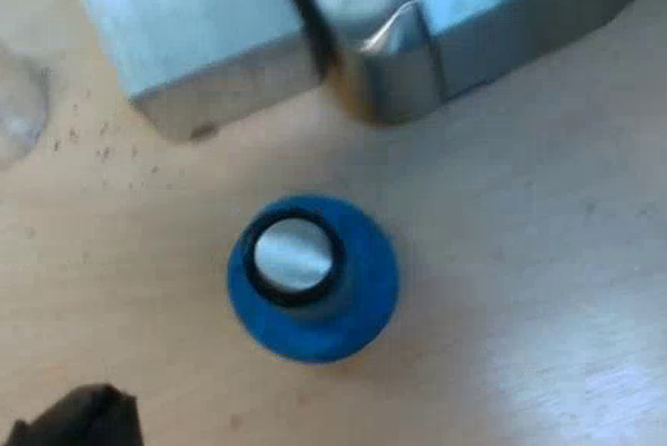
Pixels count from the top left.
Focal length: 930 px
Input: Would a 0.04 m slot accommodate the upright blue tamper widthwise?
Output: no
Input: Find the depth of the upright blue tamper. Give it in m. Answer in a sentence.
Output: The upright blue tamper sits 0.221 m from the camera.
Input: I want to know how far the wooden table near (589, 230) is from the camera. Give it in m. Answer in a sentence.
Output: From the lens, the wooden table is about 0.294 m away.
